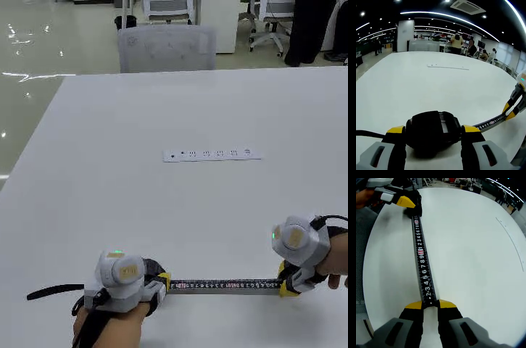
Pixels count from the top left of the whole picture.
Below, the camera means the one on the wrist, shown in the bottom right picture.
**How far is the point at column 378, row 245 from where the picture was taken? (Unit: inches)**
It's 6.0 inches away.

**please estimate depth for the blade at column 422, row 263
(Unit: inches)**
Close to 5.4 inches.

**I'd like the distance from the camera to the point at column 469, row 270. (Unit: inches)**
Roughly 6.0 inches.

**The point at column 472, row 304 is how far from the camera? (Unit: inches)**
Estimated at 5.0 inches.

